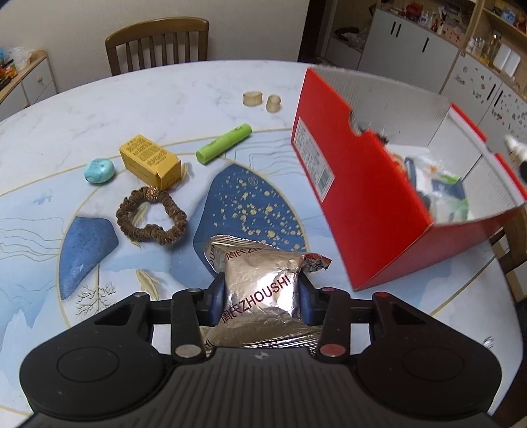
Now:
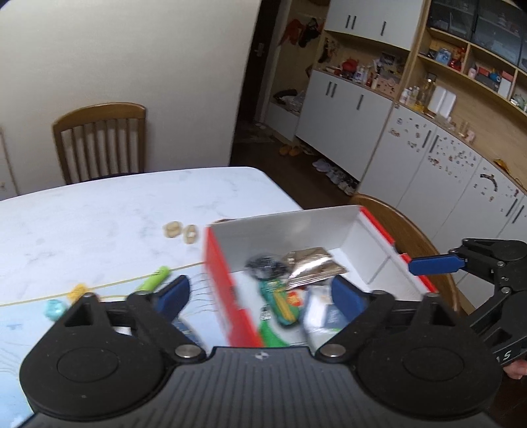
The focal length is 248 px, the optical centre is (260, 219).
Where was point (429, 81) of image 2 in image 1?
[494, 37]
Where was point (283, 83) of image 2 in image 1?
[344, 21]
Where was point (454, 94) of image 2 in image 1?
[518, 55]
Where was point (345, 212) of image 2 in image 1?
[437, 103]
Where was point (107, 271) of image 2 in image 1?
[172, 132]
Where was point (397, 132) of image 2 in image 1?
[462, 80]
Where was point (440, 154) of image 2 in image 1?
[503, 110]
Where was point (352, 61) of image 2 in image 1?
[416, 5]
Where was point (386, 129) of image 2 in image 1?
[451, 75]
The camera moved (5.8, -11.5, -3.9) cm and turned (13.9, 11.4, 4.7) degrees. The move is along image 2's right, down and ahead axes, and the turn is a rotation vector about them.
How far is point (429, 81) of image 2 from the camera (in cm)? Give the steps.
In image 1: (494, 37)
Lens distortion: too large to triangulate
Depth by eye ≈ 147.7 cm
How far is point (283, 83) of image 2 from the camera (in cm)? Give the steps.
In image 1: (344, 21)
Lens distortion: too large to triangulate
Depth by eye ≈ 279.2 cm
